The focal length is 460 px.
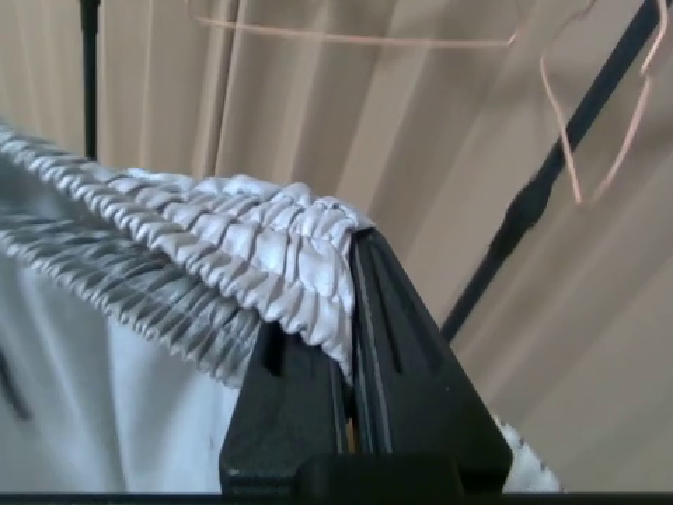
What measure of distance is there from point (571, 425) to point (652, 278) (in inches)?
14.44

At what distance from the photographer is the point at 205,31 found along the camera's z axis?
0.84 metres

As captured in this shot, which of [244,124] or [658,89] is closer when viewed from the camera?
[658,89]

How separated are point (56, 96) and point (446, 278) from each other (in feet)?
3.17

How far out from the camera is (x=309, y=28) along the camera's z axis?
766mm

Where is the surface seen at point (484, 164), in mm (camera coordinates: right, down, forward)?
(240, -144, 769)

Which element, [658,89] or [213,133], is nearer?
[658,89]

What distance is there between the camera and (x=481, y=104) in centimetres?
72.9

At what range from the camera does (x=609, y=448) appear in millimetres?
969

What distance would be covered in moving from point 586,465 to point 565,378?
249 mm

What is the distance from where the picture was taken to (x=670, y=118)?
0.67 meters

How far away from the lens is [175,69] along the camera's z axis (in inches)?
35.15

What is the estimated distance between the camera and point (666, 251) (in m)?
0.75

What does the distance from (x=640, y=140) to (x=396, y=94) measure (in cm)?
36.5

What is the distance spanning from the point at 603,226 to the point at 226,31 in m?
0.73

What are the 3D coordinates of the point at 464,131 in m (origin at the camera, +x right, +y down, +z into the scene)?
(0.205, -0.197, 0.757)

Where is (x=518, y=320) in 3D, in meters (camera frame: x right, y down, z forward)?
(0.339, 0.128, 0.888)

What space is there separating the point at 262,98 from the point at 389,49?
262 millimetres

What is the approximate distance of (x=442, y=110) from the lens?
0.75 m

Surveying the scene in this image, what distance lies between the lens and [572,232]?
777 millimetres

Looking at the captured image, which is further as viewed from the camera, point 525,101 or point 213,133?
point 213,133
